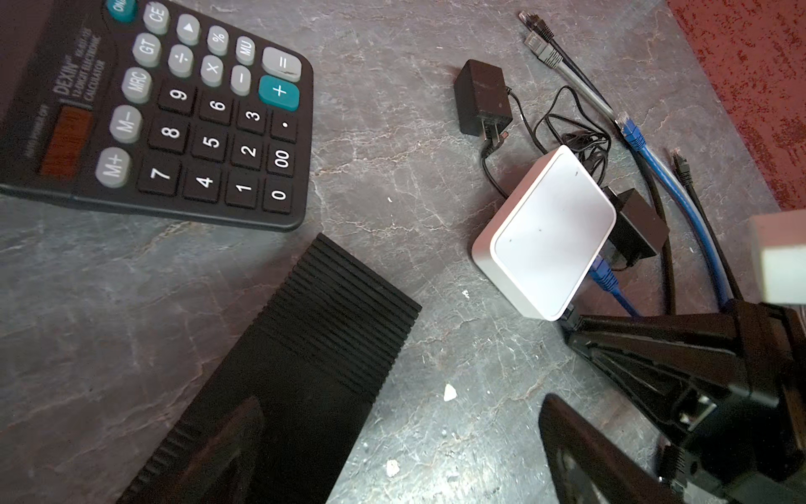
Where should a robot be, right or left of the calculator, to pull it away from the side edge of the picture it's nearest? right
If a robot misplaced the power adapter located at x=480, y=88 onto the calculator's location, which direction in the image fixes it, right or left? right
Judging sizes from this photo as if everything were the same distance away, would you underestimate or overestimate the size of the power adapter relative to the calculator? underestimate
